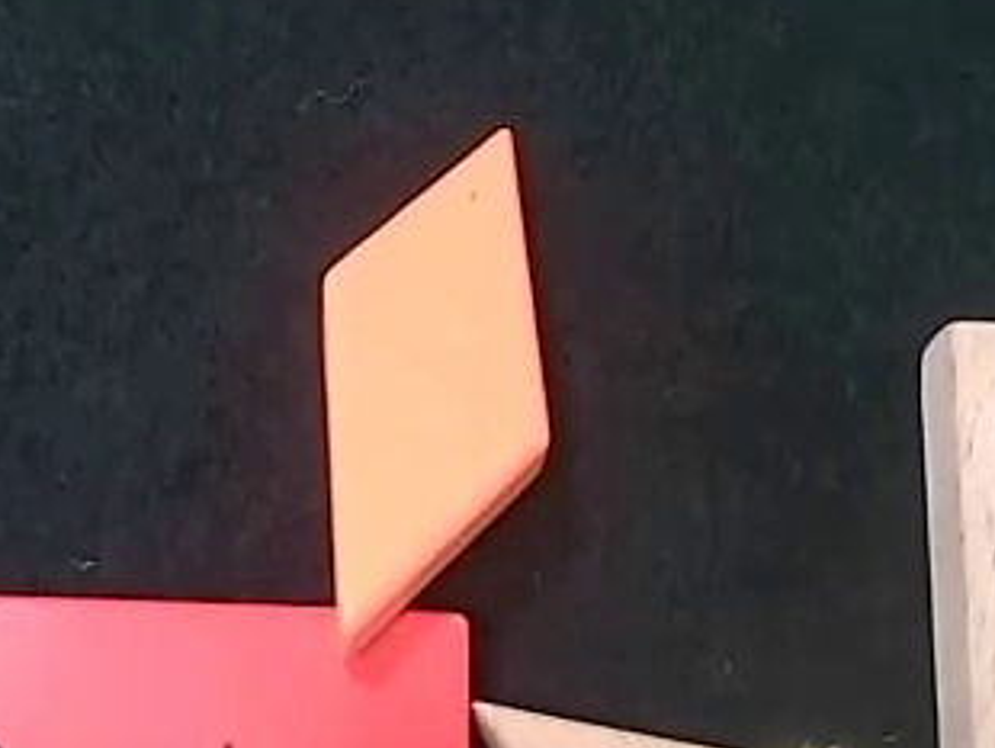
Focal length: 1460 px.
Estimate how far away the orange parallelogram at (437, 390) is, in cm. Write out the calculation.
Physical size: about 2.6 cm
Opposite edges: (327, 397), (545, 384)
Size in pixels = sqrt((545 - 327)^2 + (397 - 384)^2) = 218 px
Distance = focal length * physical size / size in pixels = 1460 * 2.6 / 218 = 17.4 cm
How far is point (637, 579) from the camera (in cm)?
17.6
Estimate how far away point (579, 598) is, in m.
0.176
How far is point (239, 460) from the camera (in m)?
0.182
